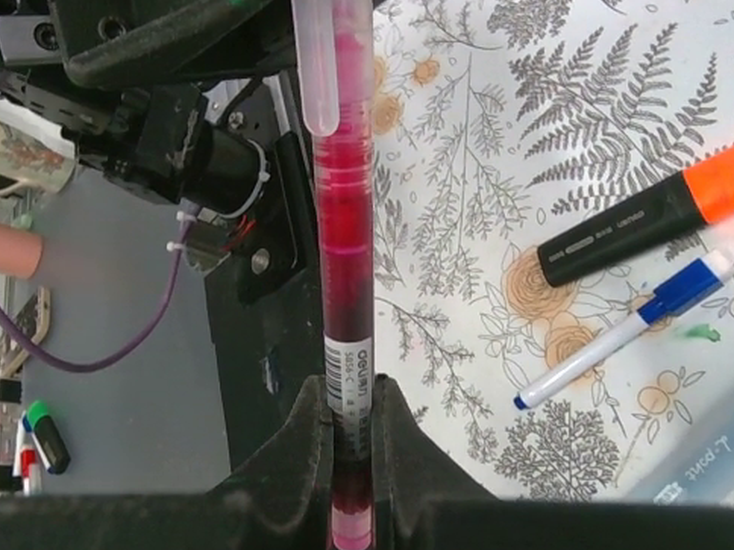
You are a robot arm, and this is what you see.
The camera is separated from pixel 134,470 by fifty-one centimetres.
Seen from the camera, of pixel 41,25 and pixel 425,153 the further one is pixel 425,153.
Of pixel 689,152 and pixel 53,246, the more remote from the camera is pixel 53,246.
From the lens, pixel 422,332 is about thirty-four centimetres away.
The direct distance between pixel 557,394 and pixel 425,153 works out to seventeen centimetres.
